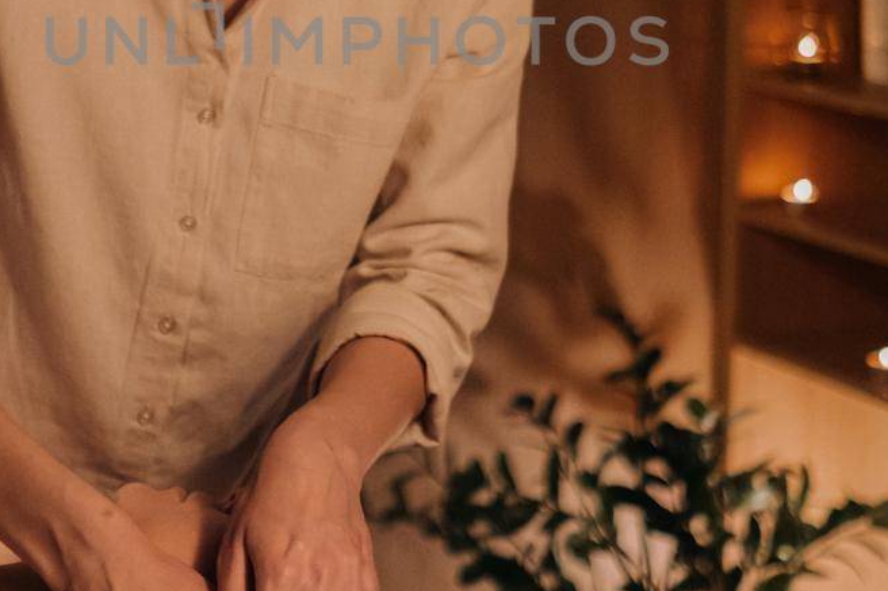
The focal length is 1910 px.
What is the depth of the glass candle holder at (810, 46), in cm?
304.1
